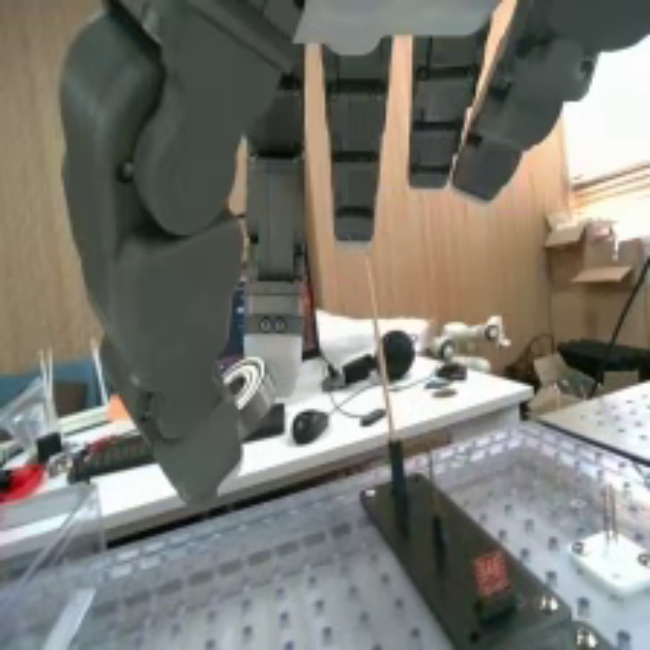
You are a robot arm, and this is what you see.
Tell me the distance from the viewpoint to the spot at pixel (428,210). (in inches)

112.2in

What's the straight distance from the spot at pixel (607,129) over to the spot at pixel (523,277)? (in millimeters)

964mm

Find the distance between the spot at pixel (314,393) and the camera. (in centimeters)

110.2cm

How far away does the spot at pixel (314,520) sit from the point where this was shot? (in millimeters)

376mm

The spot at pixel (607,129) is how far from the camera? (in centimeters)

285.7cm

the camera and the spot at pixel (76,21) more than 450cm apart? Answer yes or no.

No

